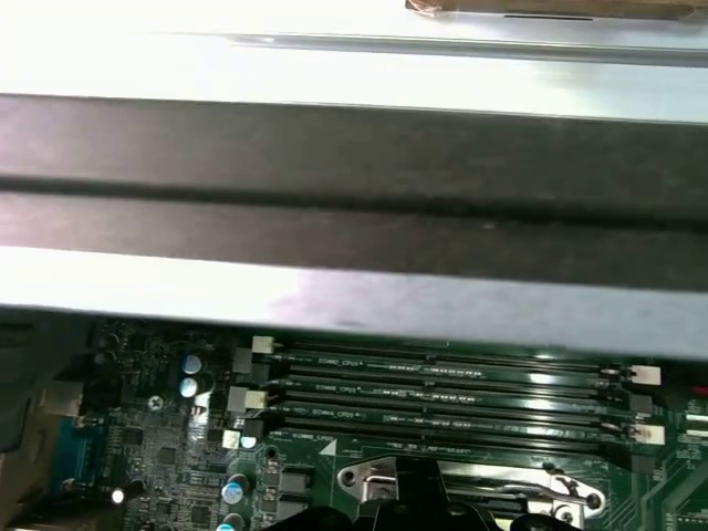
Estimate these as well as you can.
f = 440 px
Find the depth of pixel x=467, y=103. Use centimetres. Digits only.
22.0
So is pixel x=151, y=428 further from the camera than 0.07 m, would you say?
yep
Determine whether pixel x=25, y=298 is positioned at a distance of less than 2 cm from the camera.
nope
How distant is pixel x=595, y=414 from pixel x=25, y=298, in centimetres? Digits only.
18.8
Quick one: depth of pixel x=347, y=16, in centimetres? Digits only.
22.8
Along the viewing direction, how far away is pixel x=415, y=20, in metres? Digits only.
0.226
